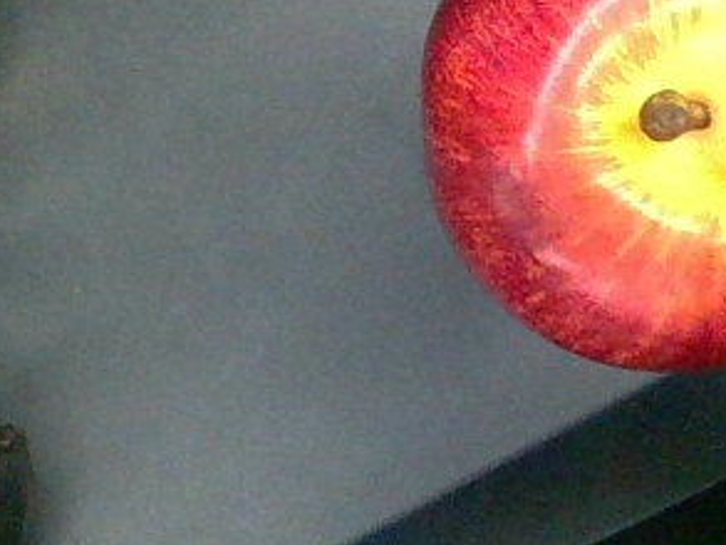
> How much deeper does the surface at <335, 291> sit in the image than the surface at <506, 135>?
10.6 cm.
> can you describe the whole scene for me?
a red apple with a yellow patch around its brown stem sits at the upper right, running out of frame. the surface around it is plain grey, with a darker edge at the lower right. a bit of something dark pokes in at the lower left.
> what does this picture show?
it shows a red and yellow apple, partly cut off by the frame, over a plain grey surface.
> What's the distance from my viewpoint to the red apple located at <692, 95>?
12.2 cm.
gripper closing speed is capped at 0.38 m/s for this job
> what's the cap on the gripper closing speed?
the gripper closing speed is capped at 0.38 m/s.
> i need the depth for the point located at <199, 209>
23.6 cm.
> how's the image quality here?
grainy and a bit soft
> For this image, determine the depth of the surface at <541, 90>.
12.6 cm.
